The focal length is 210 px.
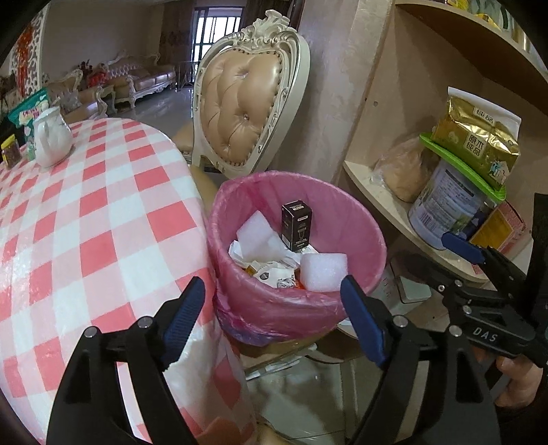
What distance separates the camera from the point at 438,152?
198 mm

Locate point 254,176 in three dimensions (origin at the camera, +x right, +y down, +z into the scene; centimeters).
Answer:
(-2.9, -7.5, 32.1)

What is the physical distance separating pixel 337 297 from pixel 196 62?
581.5 cm

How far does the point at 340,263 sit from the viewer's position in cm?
31.9

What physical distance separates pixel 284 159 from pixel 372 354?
0.566 meters

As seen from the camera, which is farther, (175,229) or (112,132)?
(112,132)

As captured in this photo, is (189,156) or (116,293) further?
(189,156)

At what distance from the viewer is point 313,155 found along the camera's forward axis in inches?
17.17

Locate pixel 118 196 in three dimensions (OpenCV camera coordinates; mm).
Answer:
(-242, -44, 264)

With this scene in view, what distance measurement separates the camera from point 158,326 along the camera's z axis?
0.234ft

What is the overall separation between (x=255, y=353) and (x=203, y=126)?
734mm

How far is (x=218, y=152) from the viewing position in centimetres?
67.6

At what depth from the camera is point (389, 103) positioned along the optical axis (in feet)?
0.990

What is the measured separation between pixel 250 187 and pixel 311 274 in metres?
0.164

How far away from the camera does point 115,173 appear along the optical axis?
0.302m

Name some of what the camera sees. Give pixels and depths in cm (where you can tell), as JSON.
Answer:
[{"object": "white teapot", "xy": [51, 139]}, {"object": "pink-lined bin", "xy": [291, 308], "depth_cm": 18.9}, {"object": "tufted chair", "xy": [247, 103], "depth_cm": 48.1}, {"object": "bench", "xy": [86, 219]}, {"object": "black carton", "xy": [296, 230], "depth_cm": 36.7}]

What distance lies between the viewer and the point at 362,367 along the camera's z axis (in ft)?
2.157
